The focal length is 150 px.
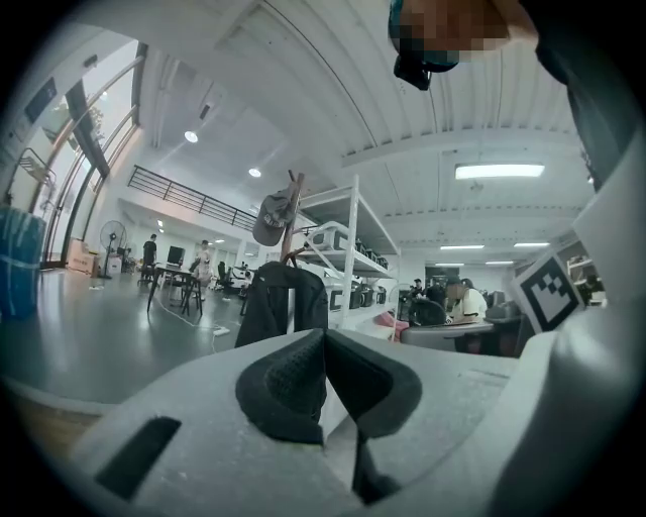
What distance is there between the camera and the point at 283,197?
0.544 metres

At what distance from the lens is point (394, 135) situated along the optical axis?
142.9cm

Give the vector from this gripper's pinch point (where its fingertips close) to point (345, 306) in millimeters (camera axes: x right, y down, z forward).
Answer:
(121, 245, 736)

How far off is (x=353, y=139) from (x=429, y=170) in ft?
3.934

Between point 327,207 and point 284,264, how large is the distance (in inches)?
32.44

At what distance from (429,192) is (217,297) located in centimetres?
563.8

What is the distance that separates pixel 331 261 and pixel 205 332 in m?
2.021

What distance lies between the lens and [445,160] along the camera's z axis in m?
1.520

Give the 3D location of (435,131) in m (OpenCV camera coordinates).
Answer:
(1.263, -1.385, 1.201)

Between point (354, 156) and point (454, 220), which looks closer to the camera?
point (354, 156)

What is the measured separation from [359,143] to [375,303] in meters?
2.008

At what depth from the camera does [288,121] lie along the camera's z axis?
4.076 ft

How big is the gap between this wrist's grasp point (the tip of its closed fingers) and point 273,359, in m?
0.056

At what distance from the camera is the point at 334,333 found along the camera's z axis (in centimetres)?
10.1

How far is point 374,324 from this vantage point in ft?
8.103

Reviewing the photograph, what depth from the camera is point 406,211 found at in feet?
10.001

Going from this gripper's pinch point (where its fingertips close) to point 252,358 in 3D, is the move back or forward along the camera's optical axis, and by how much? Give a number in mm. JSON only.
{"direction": "back", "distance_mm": 47}

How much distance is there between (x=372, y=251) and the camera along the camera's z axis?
1611 mm

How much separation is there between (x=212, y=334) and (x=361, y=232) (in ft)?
7.763

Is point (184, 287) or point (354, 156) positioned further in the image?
point (184, 287)

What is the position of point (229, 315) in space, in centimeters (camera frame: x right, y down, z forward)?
(-184.7, 120.5, 262.4)

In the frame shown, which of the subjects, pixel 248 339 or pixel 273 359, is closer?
pixel 273 359

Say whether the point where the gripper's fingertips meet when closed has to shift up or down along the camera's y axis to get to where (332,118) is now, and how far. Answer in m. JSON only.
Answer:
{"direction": "up", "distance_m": 1.545}

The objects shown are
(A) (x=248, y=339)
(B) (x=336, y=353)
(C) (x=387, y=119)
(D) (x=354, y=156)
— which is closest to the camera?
(B) (x=336, y=353)

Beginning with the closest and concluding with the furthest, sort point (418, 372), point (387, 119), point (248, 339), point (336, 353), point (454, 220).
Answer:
point (418, 372), point (336, 353), point (248, 339), point (387, 119), point (454, 220)

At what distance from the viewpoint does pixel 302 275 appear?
22.54 inches

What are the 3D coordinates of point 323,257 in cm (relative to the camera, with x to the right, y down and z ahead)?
(0.2, 2.2, 101.8)
